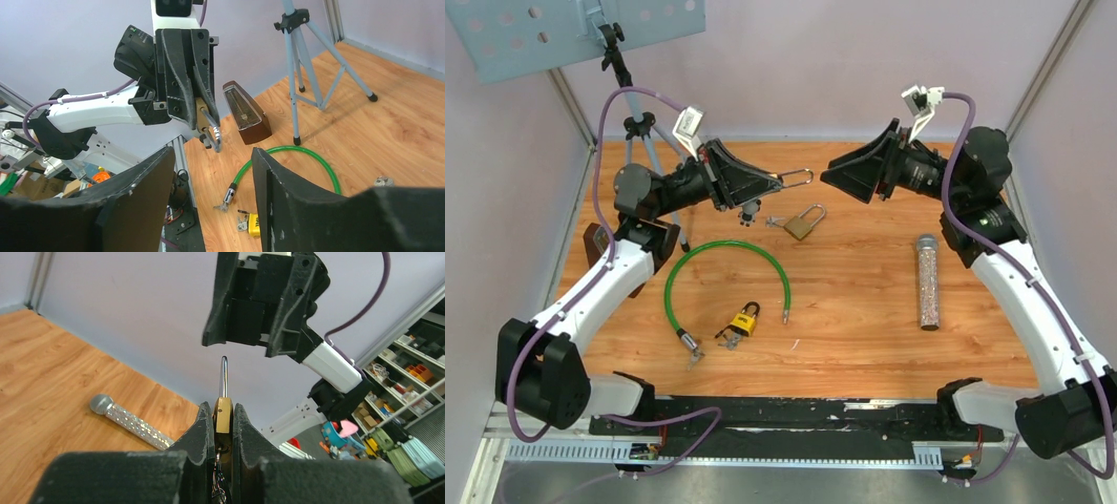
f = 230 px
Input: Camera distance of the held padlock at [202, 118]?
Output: approx. 217 mm
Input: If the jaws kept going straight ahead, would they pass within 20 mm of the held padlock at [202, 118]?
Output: no
